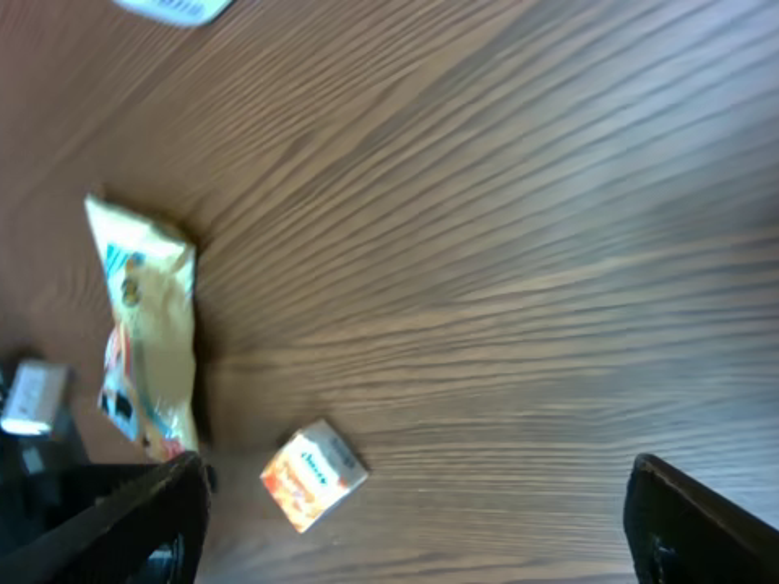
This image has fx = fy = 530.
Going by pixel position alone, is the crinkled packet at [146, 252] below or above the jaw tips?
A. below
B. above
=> B
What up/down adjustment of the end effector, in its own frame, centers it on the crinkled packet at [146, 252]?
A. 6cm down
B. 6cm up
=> A
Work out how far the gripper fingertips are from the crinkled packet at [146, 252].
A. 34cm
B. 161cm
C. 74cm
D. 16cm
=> A
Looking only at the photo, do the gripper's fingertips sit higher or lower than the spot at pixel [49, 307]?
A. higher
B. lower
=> B
